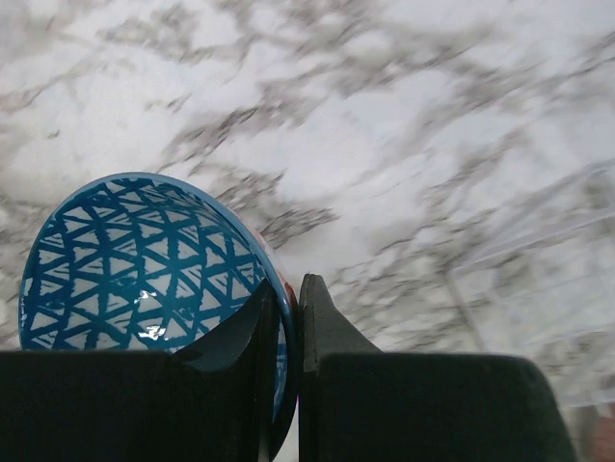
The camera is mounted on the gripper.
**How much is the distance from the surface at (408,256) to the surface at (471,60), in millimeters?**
Approximately 188mm.

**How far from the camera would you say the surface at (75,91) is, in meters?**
0.268m, roughly.

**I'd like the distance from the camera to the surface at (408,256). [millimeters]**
The surface at (408,256) sits about 327mm away.

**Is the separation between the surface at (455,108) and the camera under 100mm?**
no

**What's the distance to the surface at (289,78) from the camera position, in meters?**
It's roughly 0.303m from the lens.

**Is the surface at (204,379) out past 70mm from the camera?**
no

